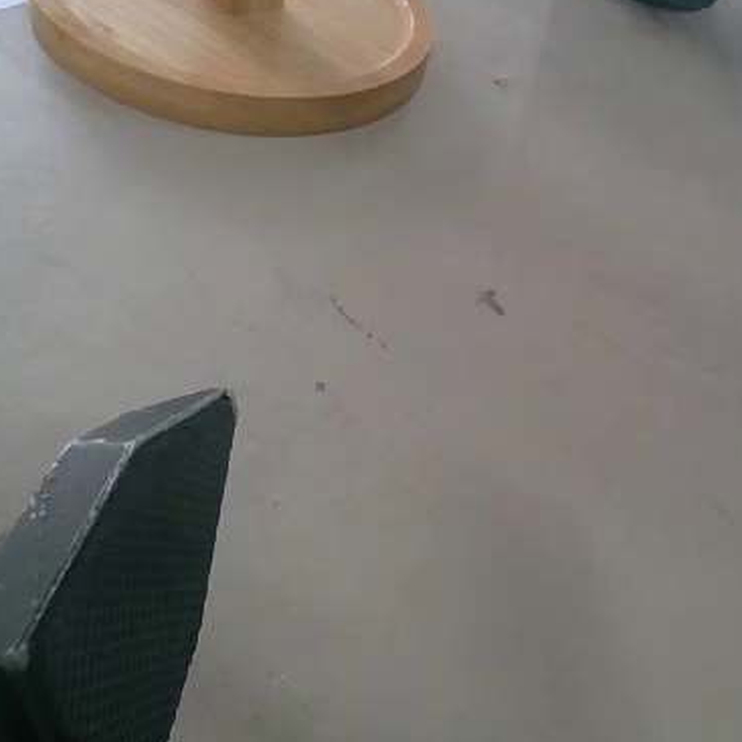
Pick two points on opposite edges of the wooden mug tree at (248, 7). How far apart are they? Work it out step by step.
Physical span ~ 12.0 cm
Edge pixels: (31, 7), (423, 7)
Span in pixels = 423 - 31 = 392 px
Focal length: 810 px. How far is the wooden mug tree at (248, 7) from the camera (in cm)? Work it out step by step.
Depth = focal length * physical span / span in pixels = 810 * 12.0 / 392 = 24.8 cm
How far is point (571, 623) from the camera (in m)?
0.135
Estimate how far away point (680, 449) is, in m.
0.171
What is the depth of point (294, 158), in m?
0.211
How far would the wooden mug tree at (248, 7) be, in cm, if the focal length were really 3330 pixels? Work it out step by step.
Depth = focal length * physical span / span in pixels = 3330 * 12.0 / 392 = 101.9 cm
